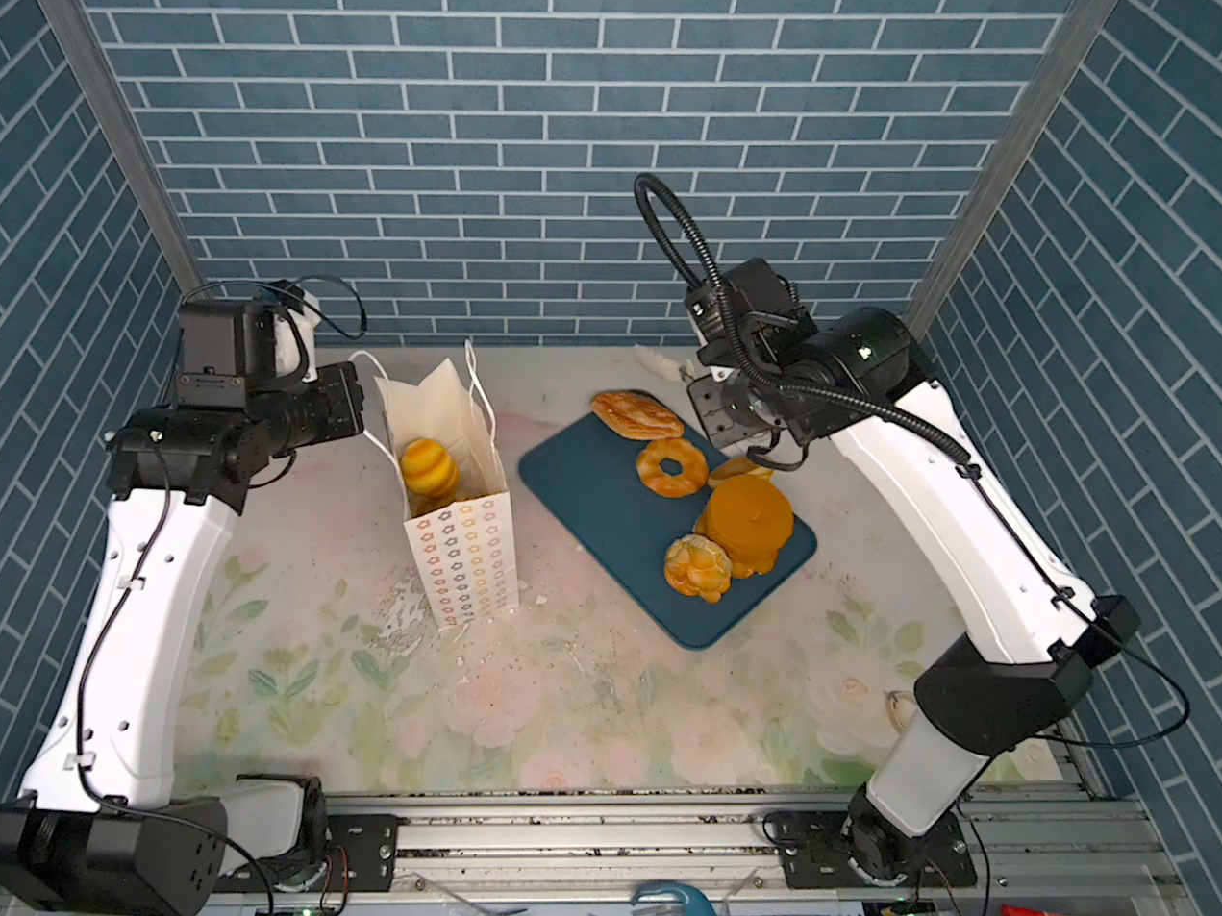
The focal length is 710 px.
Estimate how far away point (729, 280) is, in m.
0.516
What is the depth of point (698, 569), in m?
0.897
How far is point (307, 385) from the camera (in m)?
0.621
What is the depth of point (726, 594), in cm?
91.6
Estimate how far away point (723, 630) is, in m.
0.908
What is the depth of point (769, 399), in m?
0.506
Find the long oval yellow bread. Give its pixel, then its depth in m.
(430, 475), 0.897 m
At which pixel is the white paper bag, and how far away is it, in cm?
(456, 507), 72.9 cm
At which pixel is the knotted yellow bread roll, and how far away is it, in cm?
(697, 565), 89.3 cm
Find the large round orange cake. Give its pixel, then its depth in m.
(751, 517), 0.923 m
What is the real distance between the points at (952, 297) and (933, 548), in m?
0.858
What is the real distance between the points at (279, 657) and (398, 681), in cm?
15.9
